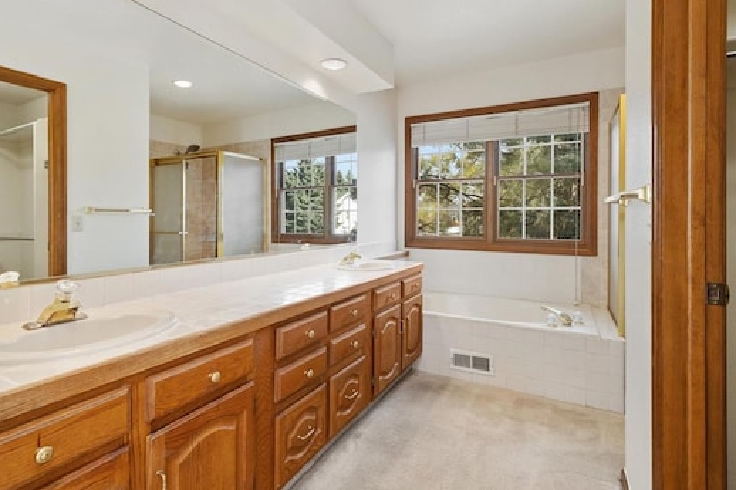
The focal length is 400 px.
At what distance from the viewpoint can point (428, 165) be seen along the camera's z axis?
13.4 ft

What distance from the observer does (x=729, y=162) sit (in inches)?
53.9

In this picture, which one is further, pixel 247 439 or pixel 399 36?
pixel 399 36

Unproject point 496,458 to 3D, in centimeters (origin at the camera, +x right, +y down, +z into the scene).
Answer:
(63, 105, 213)

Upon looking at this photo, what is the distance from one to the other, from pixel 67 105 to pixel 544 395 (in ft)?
10.2

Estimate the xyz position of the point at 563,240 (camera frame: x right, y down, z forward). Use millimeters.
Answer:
(1628, -47, 3551)

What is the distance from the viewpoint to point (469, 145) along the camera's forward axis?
12.6ft

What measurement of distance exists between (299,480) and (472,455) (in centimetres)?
88

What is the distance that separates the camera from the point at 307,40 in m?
2.18

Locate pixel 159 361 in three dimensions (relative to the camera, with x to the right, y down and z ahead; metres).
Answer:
(-0.56, 0.31, 1.06)

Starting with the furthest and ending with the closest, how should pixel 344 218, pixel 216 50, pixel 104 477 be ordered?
pixel 344 218 > pixel 216 50 > pixel 104 477

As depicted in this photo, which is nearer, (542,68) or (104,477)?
(104,477)

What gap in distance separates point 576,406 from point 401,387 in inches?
43.5

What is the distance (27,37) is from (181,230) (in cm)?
91

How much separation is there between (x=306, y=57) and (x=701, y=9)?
1.95 meters

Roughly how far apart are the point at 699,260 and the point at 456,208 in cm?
290

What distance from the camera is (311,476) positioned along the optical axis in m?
1.91

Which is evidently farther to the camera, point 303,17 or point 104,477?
point 303,17

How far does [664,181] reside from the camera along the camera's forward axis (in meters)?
1.12

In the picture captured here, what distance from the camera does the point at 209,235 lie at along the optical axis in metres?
2.02

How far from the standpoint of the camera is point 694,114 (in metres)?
1.05

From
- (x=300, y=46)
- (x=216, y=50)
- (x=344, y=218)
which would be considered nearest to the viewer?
(x=216, y=50)

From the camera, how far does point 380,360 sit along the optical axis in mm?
2431
